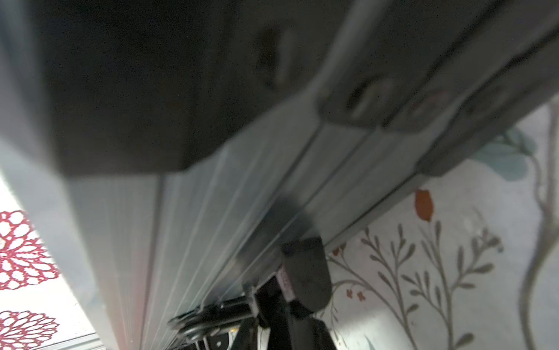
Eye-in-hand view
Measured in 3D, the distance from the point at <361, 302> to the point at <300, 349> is 4.5 centimeters.
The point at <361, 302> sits 10.6 centimeters from the camera.
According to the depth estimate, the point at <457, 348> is 7.5 centimeters from the camera.
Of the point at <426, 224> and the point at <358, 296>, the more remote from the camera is the point at <358, 296>.
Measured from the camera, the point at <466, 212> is 7.3 centimeters away.
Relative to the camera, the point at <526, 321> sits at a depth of 6.1 centimeters.
